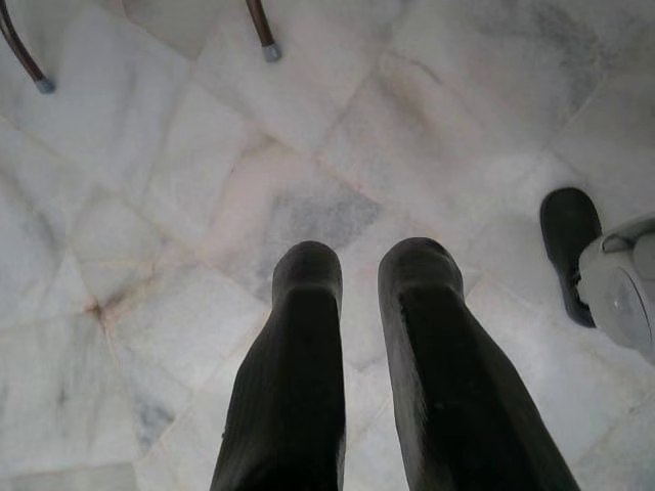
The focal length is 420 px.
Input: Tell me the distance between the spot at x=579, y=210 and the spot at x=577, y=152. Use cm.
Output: Straight line: 8.0 cm.
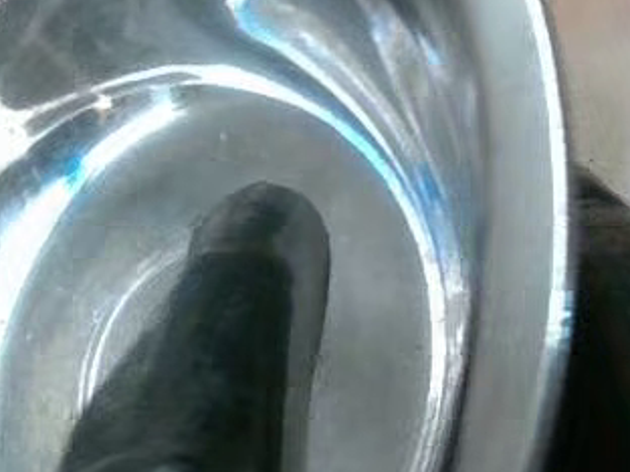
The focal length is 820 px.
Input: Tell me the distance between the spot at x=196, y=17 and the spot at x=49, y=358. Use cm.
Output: Straight line: 6.7 cm.
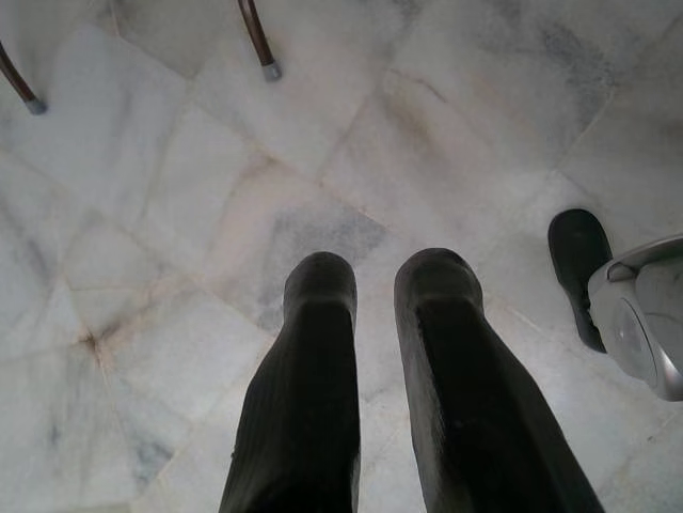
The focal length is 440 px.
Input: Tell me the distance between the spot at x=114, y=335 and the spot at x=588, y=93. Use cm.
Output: Straight line: 81.8 cm.
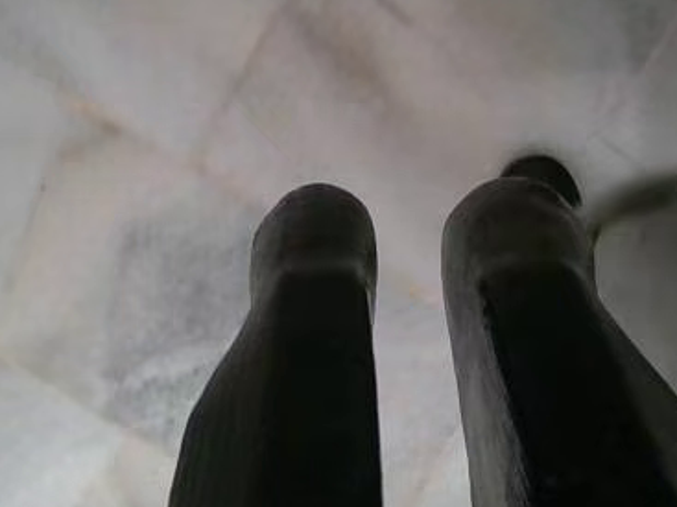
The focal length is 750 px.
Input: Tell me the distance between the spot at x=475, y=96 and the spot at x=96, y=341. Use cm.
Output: Straight line: 39.1 cm.
